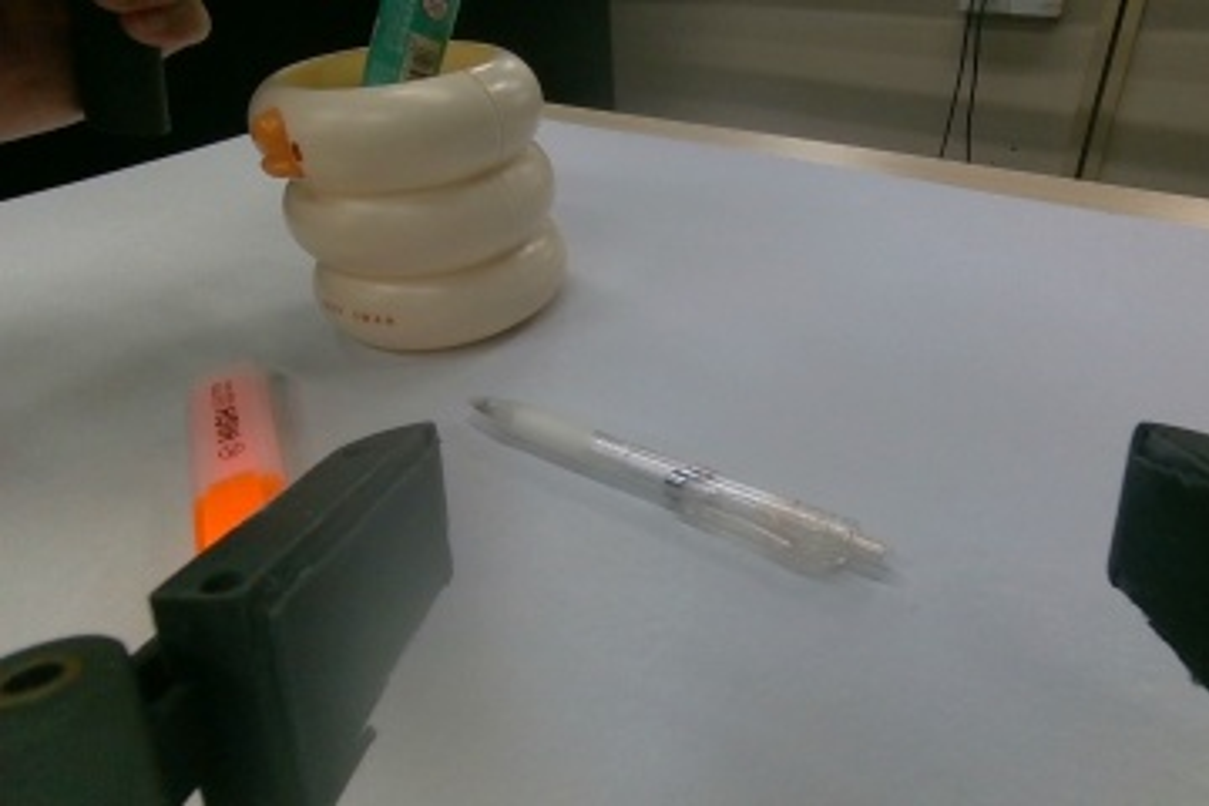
the pen holder width across (millimeters): 95
depth to the pen holder (millimeters): 238
